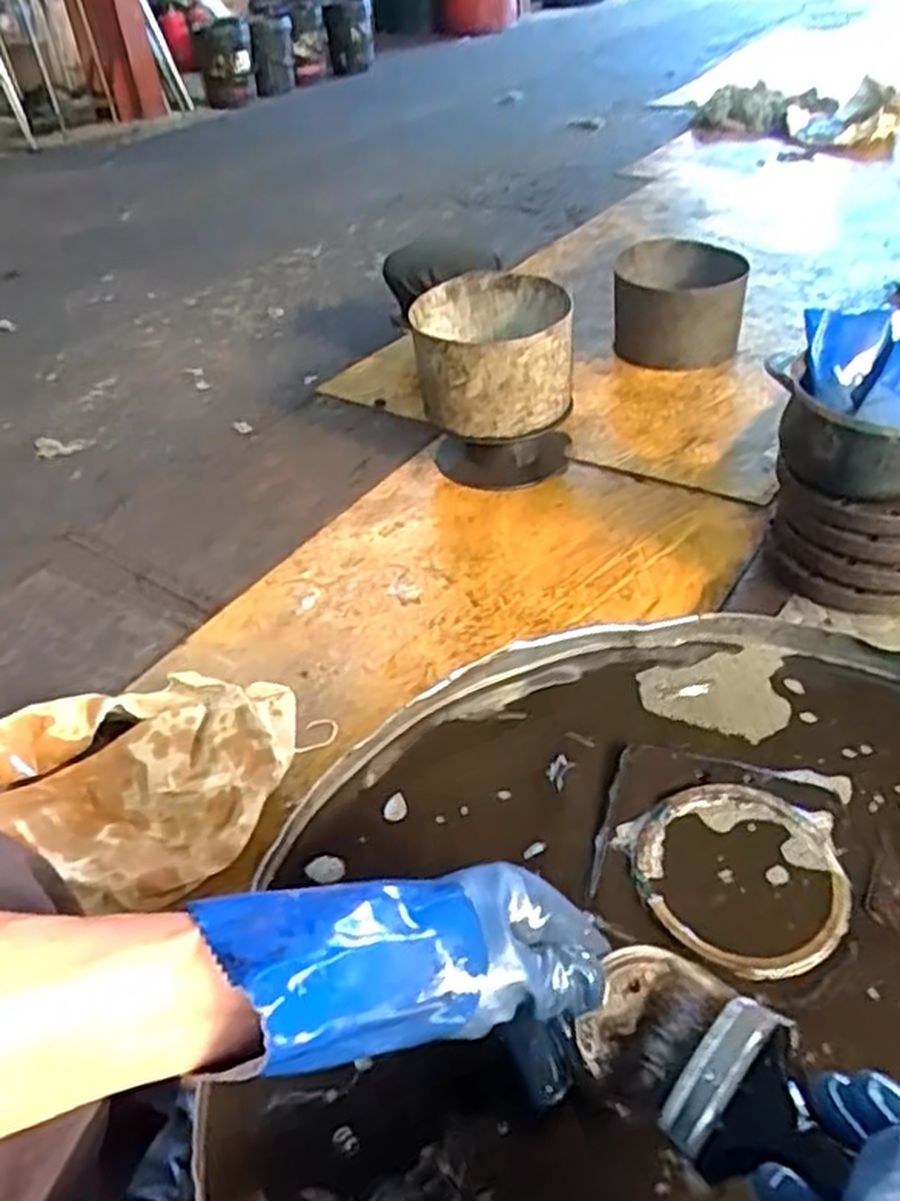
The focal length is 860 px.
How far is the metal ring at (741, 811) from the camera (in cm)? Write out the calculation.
Endpoints: (633, 882), (851, 884)
Real size ≈ 13.0 cm
Size in the image = √((851 − 633)² + (884 − 882)²) = 218 px
Depth = focal length × real size / size in the image = 860 × 13.0 / 218 = 51.3 cm
